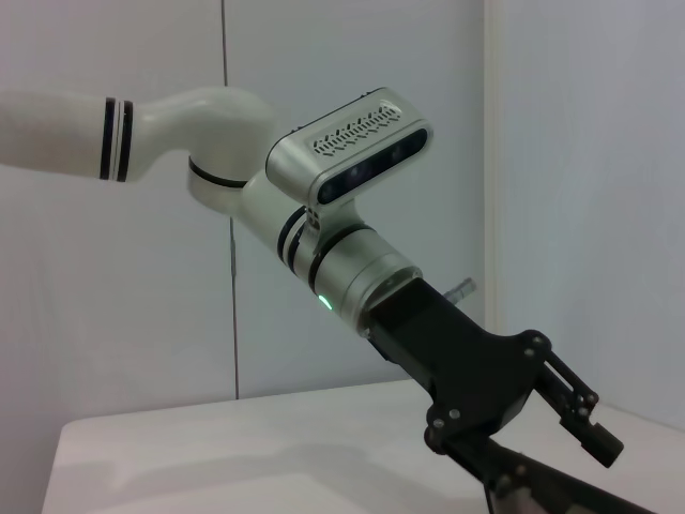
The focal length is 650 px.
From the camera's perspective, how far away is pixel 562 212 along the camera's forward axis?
0.75 m

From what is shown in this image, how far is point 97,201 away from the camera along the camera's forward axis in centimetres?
67.3

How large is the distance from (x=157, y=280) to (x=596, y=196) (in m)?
0.48

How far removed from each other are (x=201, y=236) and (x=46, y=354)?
7.79 inches

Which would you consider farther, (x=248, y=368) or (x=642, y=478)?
(x=248, y=368)

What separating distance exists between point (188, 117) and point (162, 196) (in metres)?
0.30

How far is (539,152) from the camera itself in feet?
2.53

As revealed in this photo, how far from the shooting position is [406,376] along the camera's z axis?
2.777 ft

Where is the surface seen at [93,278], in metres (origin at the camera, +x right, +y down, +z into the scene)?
(-0.267, 0.021, 0.680)

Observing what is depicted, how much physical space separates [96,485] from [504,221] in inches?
22.26

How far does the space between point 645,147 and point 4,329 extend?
658 mm

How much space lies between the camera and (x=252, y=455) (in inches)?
23.02

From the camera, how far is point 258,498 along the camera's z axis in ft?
1.63

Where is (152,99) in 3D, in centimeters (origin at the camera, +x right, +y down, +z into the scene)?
(-20.7, -16.7, 68.4)

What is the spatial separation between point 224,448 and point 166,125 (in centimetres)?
32.3

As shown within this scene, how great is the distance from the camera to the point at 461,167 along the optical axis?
2.777 feet

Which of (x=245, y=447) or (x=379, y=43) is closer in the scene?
(x=245, y=447)

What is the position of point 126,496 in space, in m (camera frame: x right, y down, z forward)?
(-0.171, 0.182, 0.501)

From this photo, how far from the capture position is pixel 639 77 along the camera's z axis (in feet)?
2.09

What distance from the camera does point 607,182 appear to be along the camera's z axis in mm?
689

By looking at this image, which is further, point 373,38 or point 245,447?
point 373,38
